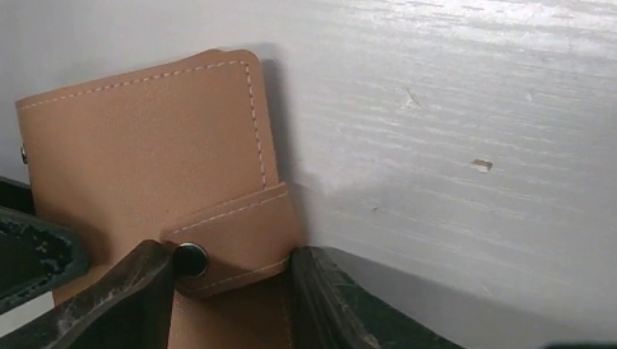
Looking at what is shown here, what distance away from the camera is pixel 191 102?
0.474ft

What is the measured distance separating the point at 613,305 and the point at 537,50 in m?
0.054

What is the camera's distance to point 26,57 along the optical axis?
20.5cm

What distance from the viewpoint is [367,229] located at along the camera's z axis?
14.3 cm

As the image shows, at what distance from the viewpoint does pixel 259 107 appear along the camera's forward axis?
5.68 inches

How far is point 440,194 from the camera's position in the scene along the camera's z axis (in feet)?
0.437

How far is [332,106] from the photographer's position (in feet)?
0.474

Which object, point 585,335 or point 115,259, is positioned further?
point 115,259

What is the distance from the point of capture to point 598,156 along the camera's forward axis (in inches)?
4.63

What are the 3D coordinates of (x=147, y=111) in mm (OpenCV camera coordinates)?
(-44, -17, 146)

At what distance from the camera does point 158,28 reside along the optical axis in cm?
17.0

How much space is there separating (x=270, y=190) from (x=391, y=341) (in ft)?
0.217

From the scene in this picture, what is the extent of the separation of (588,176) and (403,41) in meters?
0.049

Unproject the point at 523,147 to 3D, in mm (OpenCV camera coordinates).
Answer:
(45, -6, 124)

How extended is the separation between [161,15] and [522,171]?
11.3cm

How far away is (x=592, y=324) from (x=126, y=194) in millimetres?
116

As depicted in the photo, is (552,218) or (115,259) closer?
(552,218)

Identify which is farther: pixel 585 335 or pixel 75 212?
pixel 75 212

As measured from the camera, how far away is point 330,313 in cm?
9.5

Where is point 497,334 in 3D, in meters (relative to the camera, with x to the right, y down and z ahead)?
(0.043, 0.037, 0.130)

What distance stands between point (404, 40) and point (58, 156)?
99 mm
